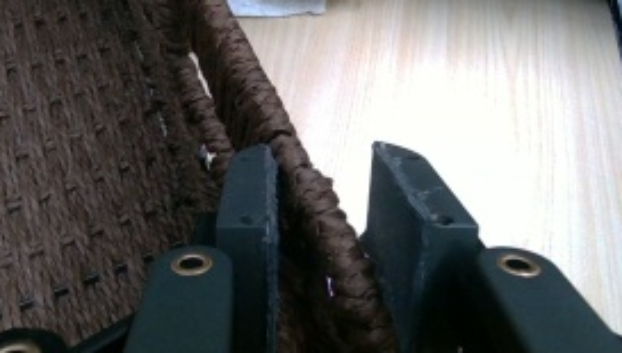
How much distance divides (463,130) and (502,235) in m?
0.059

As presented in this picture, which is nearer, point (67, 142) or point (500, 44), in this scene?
point (67, 142)

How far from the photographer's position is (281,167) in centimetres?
10.5

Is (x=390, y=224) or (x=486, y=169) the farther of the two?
(x=486, y=169)

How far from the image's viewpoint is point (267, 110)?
0.113 metres

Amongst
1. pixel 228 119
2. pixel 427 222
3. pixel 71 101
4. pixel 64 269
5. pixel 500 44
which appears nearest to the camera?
pixel 427 222

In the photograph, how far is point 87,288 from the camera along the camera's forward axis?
7.73 inches

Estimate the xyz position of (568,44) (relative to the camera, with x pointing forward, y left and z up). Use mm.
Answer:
(310, -158, 82)

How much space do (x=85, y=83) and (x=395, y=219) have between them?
207mm

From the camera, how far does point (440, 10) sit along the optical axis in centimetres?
31.0

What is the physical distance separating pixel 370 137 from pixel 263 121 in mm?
147

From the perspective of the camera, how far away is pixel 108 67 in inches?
9.70

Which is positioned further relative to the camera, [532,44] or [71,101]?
[532,44]

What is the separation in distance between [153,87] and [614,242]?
0.234 meters

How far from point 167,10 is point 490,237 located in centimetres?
17.3

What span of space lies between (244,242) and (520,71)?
263 mm

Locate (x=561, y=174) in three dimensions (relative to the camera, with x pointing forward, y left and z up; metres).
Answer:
(0.259, -0.127, 0.001)

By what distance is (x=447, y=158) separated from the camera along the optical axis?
25.4 cm

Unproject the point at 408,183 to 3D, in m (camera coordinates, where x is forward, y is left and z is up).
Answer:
(0.088, -0.017, -0.001)

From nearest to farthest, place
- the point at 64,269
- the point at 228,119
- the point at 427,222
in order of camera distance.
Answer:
the point at 427,222 < the point at 228,119 < the point at 64,269

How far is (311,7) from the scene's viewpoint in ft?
0.967

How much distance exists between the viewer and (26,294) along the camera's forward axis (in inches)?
7.52

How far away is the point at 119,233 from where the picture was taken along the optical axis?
208 mm
